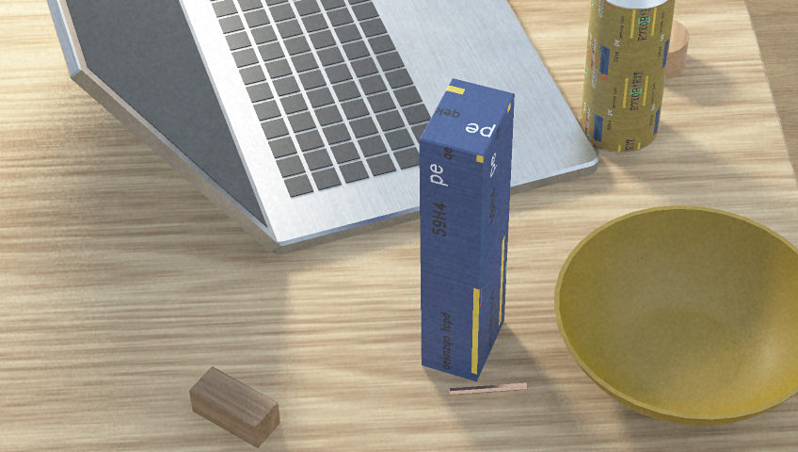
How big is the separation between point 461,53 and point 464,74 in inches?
0.89

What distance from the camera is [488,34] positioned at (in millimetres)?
1239

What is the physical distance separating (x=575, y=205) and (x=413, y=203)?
0.351ft

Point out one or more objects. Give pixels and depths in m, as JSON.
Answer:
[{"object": "box", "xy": [464, 226], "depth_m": 0.947}]

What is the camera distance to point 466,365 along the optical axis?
103.6 cm

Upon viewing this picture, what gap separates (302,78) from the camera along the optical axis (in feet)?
3.967

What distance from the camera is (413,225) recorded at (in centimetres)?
113.1

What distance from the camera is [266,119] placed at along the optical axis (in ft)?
3.882

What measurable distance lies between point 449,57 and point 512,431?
0.315m

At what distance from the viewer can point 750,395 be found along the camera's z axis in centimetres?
102.2

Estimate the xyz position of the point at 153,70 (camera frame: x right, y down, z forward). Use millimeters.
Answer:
(-153, -97, 1083)

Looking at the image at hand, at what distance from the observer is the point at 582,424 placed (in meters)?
1.022

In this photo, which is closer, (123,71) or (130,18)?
(123,71)

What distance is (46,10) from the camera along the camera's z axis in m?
1.283

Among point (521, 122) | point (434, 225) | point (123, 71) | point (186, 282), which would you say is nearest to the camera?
point (434, 225)

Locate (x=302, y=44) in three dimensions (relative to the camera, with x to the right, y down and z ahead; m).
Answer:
(-0.068, -0.128, 1.233)

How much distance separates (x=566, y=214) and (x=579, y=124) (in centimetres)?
7.3

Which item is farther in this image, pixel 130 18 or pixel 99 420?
pixel 130 18
